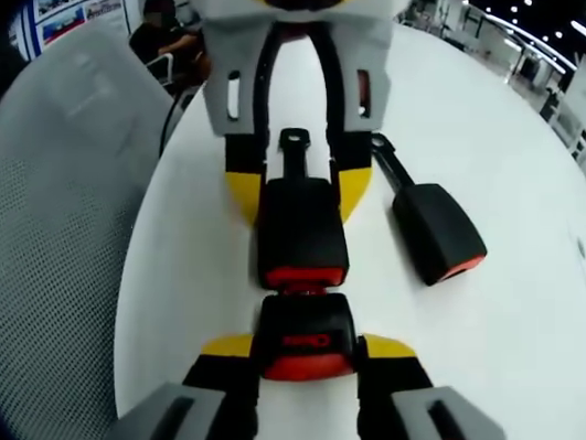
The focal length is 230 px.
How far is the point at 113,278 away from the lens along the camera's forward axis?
6.30 inches

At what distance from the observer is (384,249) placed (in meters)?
0.156

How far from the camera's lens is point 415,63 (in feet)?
1.375

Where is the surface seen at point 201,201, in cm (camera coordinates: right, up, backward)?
(-7.4, 1.6, -17.8)

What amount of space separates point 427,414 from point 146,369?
15.6 centimetres

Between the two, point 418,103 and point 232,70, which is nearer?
point 232,70

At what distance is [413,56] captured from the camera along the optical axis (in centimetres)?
46.1

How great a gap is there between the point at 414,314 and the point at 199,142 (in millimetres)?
244

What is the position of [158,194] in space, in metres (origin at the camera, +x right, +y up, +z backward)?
(-0.120, 0.024, -0.183)

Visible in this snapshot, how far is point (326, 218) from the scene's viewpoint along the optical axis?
135mm

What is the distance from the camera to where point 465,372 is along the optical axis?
0.103 m

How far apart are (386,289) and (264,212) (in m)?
0.093

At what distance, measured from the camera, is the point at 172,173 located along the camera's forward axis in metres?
0.196

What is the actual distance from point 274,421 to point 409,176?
0.690ft

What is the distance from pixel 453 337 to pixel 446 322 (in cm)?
1.3

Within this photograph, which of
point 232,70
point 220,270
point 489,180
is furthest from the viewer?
point 489,180

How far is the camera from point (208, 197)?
0.179 m

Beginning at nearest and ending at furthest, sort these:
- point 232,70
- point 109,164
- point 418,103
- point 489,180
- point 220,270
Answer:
point 232,70 → point 220,270 → point 109,164 → point 489,180 → point 418,103

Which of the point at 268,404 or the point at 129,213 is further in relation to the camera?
the point at 129,213

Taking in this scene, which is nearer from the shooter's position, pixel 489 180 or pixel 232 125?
pixel 232 125

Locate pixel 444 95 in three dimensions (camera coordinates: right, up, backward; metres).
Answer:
(0.277, 0.238, -0.322)

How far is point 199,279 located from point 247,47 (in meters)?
0.139

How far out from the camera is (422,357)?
11.3 cm
